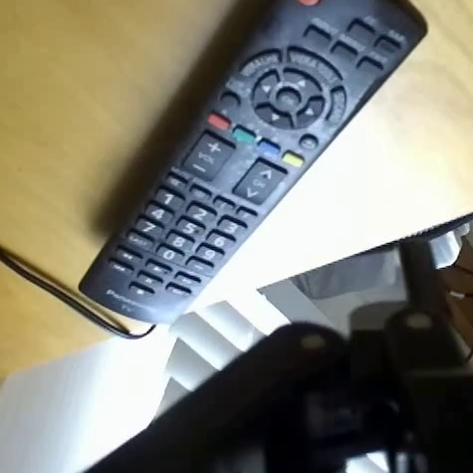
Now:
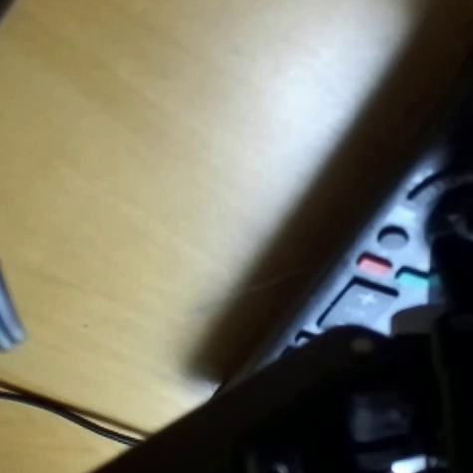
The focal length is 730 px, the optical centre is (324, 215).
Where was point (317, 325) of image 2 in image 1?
[180, 167]
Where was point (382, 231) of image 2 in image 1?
[223, 94]
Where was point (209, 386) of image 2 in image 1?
[104, 239]
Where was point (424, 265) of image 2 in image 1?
[251, 125]
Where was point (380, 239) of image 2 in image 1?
[222, 100]
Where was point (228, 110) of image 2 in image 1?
[134, 6]
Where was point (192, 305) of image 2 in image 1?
[100, 161]
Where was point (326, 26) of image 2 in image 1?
out of view
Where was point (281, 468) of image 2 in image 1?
on the gripper
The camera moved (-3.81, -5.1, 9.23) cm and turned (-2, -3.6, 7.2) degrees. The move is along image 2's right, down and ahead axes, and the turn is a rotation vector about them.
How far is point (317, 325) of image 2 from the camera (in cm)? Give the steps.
Match in image 1: (180, 167)
Lens distortion: small
Without the rotation = (180, 167) rotated by (2, 3.6, -7.2) degrees = (220, 157)
Parallax in y = 157 - 325 = -168 px
Pixels from centre = 157 - 215 = -58 px
Depth = (focal length × move down - pixels from centre × move ahead) / parallax = (730 × (-5.1) - (-58) × 9.23) / (-168) = (-3723 - (-535.34)) / (-168) = -3187.66 / (-168) = 19.0 cm
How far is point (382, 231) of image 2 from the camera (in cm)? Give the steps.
Match in image 1: (223, 94)
Lens distortion: small
Without the rotation = (223, 94) rotated by (2, 3.6, -7.2) degrees = (253, 79)
Parallax in y = 79 - 231 = -152 px
Pixels from centre = 79 - 215 = -136 px
Depth = (focal length × move down - pixels from centre × move ahead) / parallax = (730 × (-5.1) - (-136) × 9.23) / (-152) = (-3723 - (-1255.28)) / (-152) = -2467.72 / (-152) = 16.2 cm
